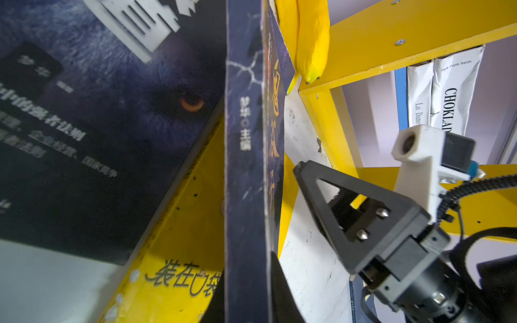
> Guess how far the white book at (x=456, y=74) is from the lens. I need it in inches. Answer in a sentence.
The white book at (x=456, y=74) lies at roughly 8.5 inches from the camera.
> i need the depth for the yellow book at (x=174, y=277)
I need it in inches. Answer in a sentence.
The distance between the lens and the yellow book at (x=174, y=277) is 4.8 inches.
